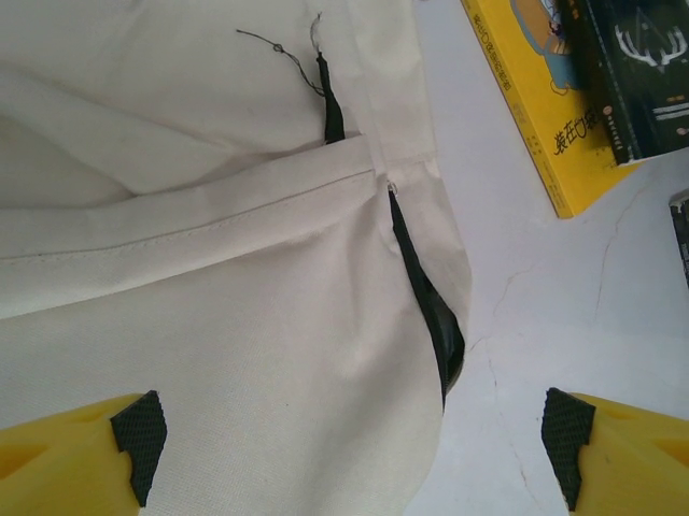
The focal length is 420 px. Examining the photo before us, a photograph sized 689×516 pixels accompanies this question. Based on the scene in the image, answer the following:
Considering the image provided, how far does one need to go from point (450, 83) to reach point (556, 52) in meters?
0.102

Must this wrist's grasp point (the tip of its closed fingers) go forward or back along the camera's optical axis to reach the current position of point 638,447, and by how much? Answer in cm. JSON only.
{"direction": "back", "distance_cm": 2.8}

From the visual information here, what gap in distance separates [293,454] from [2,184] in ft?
0.546

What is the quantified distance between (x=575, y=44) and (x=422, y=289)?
0.246 metres

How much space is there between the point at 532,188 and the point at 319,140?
0.622 feet

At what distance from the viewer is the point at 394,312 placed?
0.789 feet

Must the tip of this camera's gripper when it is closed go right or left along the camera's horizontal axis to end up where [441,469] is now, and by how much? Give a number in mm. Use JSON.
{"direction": "right", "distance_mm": 62}

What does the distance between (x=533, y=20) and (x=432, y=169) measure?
0.157 metres

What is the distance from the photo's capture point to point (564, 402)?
8.5cm

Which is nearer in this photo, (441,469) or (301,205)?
(301,205)

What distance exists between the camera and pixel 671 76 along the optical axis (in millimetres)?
343

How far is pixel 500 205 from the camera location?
1.027 ft

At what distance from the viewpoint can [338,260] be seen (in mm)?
230

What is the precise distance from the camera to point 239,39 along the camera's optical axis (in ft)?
0.716

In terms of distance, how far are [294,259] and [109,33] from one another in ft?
0.437

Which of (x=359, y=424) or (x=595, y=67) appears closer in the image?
(x=359, y=424)

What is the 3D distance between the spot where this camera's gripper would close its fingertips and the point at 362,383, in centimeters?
12.5

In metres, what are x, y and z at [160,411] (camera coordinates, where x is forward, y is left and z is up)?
(0.095, 0.042, -0.035)

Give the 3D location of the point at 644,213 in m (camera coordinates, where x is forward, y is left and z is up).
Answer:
(0.390, -0.278, 0.039)

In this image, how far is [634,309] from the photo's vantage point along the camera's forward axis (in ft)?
1.235

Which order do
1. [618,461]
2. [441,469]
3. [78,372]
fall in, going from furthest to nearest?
[441,469] > [78,372] > [618,461]

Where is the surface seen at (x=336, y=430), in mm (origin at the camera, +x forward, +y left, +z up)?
(200, 4, -83)

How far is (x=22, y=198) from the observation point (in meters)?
0.172

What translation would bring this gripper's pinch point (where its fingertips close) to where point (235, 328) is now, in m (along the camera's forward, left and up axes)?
(0.104, 0.053, 0.001)

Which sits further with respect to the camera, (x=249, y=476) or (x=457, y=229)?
(x=457, y=229)

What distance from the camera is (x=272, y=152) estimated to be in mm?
220

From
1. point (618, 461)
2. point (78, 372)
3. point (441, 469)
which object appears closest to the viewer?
point (618, 461)
